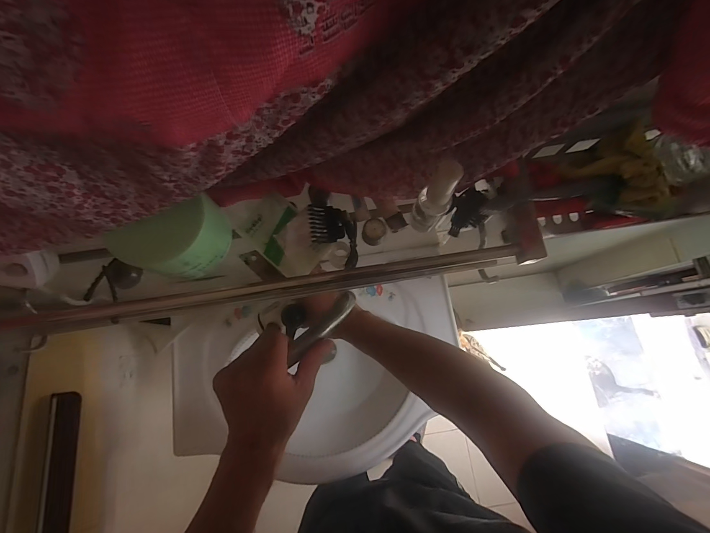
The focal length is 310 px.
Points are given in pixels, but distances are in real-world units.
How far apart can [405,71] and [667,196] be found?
308 mm

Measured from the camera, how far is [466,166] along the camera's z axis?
10.83 inches

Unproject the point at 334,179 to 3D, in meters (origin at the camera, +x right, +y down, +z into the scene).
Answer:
(-0.020, -0.082, 0.298)

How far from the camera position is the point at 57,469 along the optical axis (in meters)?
0.513

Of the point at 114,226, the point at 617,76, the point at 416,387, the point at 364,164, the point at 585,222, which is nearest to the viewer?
the point at 617,76

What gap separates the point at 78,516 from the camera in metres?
0.515

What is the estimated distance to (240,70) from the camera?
0.421ft

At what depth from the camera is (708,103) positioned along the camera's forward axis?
0.168 metres

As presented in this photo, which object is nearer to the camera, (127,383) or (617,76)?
(617,76)

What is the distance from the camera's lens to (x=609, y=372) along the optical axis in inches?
54.65

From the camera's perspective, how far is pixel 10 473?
1.668 ft

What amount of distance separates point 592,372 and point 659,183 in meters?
1.321

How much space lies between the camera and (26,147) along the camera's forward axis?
19.2 cm

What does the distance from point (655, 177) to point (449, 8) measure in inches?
11.36

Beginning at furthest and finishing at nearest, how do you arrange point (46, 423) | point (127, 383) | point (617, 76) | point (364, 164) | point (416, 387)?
point (127, 383) → point (46, 423) → point (416, 387) → point (364, 164) → point (617, 76)

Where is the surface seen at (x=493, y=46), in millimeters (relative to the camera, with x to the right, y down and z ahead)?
(70, -110, 158)

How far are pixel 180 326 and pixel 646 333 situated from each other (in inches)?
67.76

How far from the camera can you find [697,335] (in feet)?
4.189

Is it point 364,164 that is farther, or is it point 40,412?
point 40,412

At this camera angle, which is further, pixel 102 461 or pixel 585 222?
pixel 102 461

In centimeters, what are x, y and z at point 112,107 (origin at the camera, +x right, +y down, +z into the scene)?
(-10.3, -6.7, 13.4)

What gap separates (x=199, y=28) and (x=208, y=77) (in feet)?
0.060

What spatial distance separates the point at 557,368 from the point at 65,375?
1.687 metres
